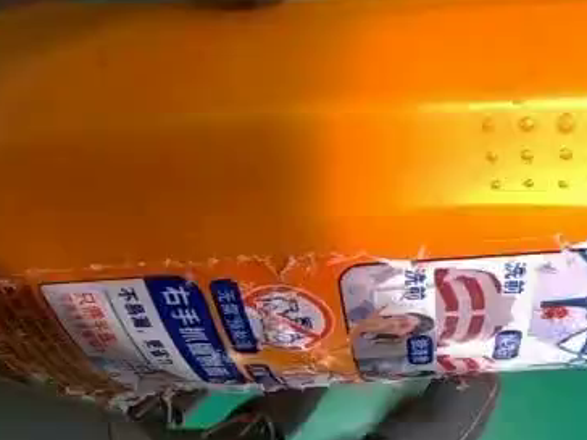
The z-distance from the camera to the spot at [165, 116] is 4.3 inches.
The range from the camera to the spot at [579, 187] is 4.1 inches.
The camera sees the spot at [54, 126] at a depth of 4.4 inches.
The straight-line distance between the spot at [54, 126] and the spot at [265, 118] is 1.3 inches.
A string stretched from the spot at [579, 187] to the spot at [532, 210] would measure 0.3 inches.
